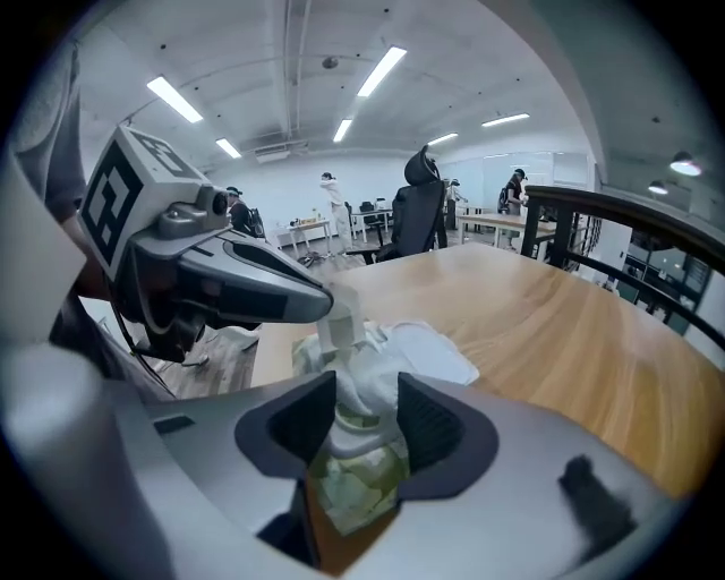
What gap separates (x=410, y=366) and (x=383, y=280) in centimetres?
30.9

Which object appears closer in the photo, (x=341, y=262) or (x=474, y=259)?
(x=474, y=259)

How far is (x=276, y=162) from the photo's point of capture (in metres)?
4.018

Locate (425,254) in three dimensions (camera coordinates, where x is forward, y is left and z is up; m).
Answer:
(0.578, -0.208, 0.129)

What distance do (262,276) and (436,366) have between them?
0.145 meters

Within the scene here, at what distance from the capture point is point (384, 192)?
5449mm

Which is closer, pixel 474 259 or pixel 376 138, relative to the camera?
pixel 474 259

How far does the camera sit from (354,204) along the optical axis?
5.355m

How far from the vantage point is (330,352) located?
137 millimetres

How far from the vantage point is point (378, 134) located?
4.275 meters

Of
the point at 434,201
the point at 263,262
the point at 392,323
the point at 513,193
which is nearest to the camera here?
the point at 263,262

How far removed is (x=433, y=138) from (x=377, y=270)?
6.710m

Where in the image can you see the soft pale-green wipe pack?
[357,483]

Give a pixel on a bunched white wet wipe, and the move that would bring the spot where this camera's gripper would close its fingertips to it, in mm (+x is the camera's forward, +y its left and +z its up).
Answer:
(365, 367), offset (16, -6, -5)

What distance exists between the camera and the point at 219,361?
1.207 meters

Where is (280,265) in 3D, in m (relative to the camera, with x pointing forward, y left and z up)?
(0.131, 0.071, 0.021)

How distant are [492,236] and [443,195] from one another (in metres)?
4.885

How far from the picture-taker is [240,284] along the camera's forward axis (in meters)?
0.082

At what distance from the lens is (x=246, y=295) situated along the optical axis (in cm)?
8.6
